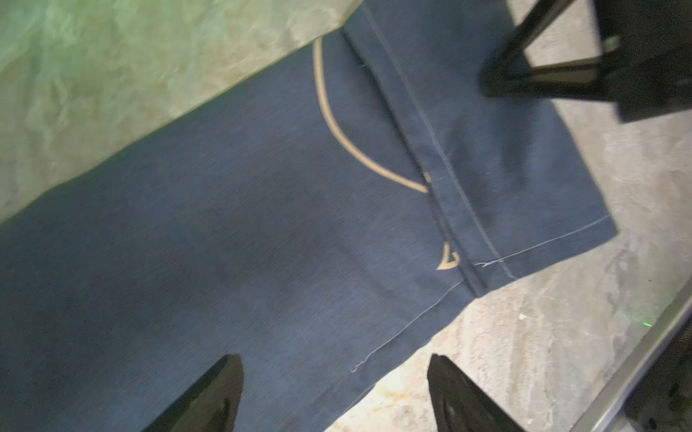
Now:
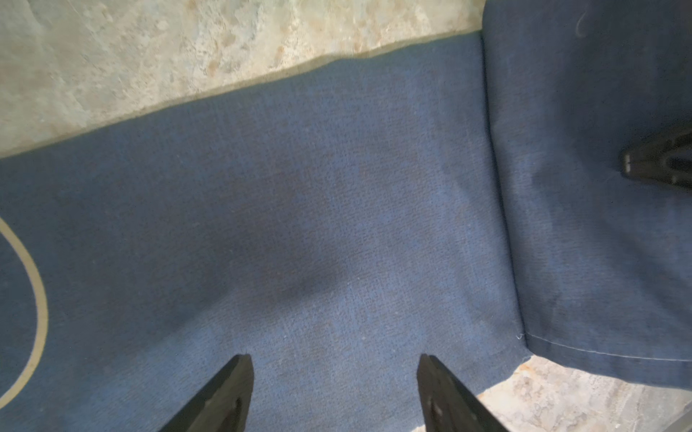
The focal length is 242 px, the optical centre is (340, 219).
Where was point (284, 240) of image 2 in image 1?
[83, 369]
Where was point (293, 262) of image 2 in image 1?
[99, 387]
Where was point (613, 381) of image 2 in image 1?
[507, 379]
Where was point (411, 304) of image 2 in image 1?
hidden
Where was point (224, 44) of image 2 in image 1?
out of view
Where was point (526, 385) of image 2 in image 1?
[403, 418]
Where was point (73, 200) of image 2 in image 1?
out of view
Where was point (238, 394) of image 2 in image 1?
on the gripper
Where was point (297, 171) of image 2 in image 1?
[78, 301]
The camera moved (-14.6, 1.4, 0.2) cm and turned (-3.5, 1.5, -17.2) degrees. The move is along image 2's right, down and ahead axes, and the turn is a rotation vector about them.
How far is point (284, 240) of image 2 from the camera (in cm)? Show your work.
Same point in image 1: (83, 369)
Lens distortion: small, but non-square pixels can throw off triangulation
Depth by eye ≈ 14.6 cm
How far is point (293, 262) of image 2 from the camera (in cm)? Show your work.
Same point in image 1: (99, 387)
Lens distortion: small, but non-square pixels can throw off triangulation
Depth by eye ≈ 14.8 cm
